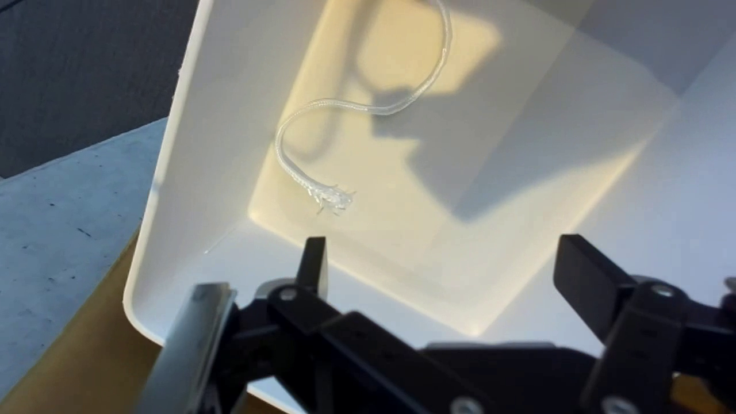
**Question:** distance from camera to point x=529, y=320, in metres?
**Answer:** 0.365 metres

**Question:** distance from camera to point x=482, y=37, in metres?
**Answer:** 0.315 metres

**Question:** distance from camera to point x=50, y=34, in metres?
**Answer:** 1.146 metres

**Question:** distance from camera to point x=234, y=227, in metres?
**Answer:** 0.390 metres

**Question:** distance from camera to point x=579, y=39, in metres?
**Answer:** 0.304 metres

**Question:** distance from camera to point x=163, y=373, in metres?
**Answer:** 0.085 metres

